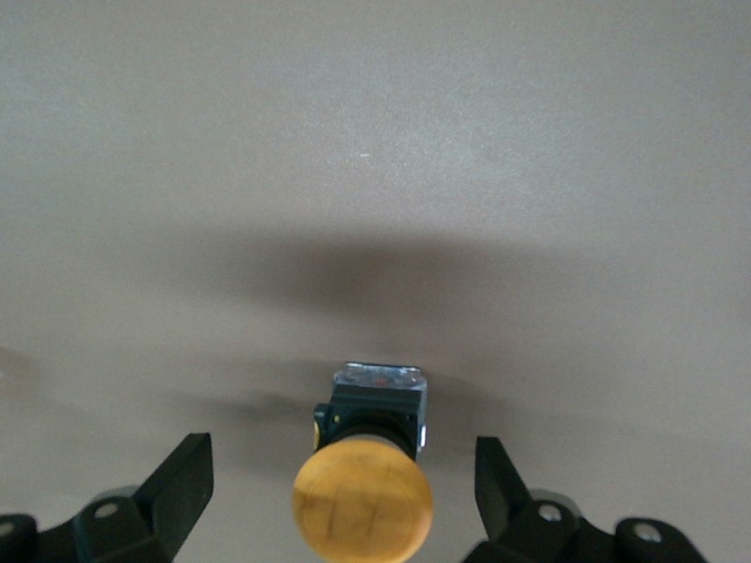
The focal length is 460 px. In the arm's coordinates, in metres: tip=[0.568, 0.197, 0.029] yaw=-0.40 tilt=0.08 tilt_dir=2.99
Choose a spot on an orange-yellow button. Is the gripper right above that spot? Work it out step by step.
Orange-yellow button: pixel (360, 504)
Where the gripper would land: (348, 448)
Gap right in the picture ≈ 0.009 m
Gap up in the picture ≈ 0.007 m, ignoring height (the point only appears below the landing spot because of the viewpoint)
Picture right, in the arm's axes = (cos(yaw), sin(yaw)) = (cos(-0.40), sin(-0.40)) = (0.921, -0.389)
Picture up, in the arm's axes = (-sin(yaw), cos(yaw)) = (0.389, 0.921)
Move = gap right · picture right + gap up · picture up = 0.009 · (0.921, -0.389) + 0.007 · (0.389, 0.921) = (0.011, 0.003) m
Target = tip + move = (0.568, 0.197) + (0.011, 0.003) = (0.579, 0.200) m
Length of the move = √(0.011² + 0.003²) = 0.011 m
Lined up (within 0.02 m)? 0.011 < 0.02, so yes
